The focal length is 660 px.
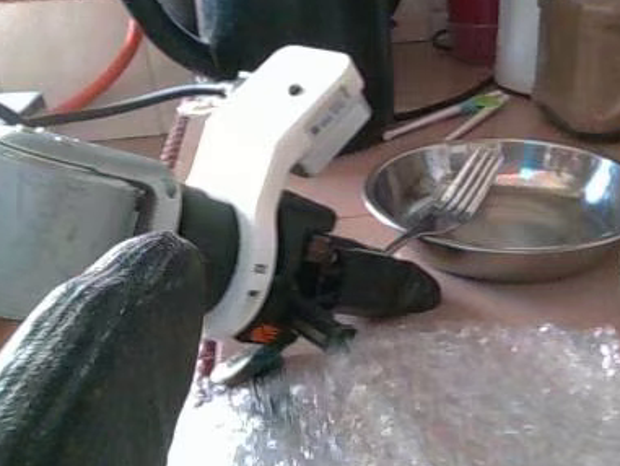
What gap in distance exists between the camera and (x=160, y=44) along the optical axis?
50.0 cm

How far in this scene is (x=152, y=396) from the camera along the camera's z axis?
8.0cm

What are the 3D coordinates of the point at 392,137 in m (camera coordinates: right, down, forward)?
(0.072, -0.082, 0.547)

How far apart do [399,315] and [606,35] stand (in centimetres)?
29.8

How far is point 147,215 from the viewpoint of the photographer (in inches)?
8.00

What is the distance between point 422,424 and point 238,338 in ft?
0.254

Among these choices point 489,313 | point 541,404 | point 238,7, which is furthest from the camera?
point 238,7

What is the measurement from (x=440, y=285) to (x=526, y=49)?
36.1 centimetres

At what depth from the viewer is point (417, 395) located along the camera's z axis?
0.227m

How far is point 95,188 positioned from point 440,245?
18.6 centimetres

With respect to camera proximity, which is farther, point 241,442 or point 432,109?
point 432,109

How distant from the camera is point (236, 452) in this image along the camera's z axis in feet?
0.747

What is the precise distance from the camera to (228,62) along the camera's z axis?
516 mm

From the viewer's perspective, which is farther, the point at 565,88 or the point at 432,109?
the point at 432,109

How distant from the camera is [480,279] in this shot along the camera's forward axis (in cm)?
33.6

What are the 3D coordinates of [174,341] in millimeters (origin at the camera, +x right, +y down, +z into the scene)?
(-18, 14, 89)

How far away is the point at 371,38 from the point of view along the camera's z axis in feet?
1.654

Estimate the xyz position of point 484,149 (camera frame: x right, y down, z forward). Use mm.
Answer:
(117, -57, 424)

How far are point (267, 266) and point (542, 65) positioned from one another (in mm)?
411

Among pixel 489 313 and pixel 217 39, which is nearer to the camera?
pixel 489 313

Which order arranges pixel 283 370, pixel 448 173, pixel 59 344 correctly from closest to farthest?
1. pixel 59 344
2. pixel 283 370
3. pixel 448 173

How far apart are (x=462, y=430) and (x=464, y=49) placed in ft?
2.064

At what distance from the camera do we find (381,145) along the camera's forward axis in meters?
0.536
